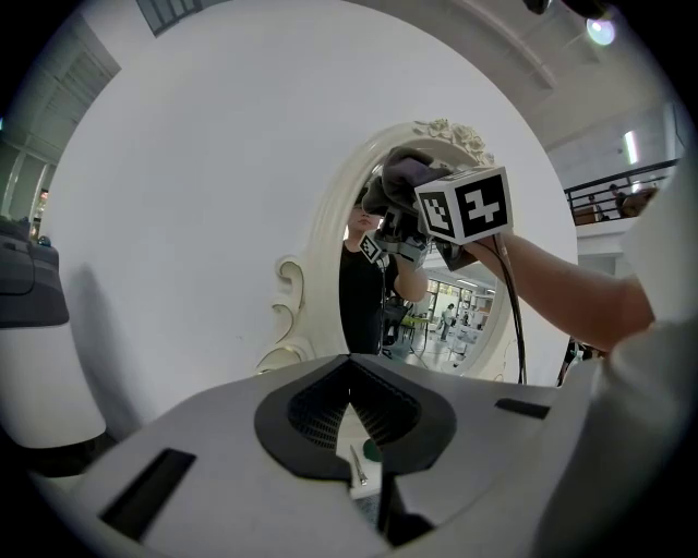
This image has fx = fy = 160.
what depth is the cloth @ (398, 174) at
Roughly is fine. 22cm
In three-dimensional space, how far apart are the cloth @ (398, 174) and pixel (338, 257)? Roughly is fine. 16cm
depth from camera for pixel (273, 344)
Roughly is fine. 22cm
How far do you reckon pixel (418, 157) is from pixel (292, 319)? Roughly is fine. 30cm
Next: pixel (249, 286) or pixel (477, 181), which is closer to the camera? Pixel (477, 181)
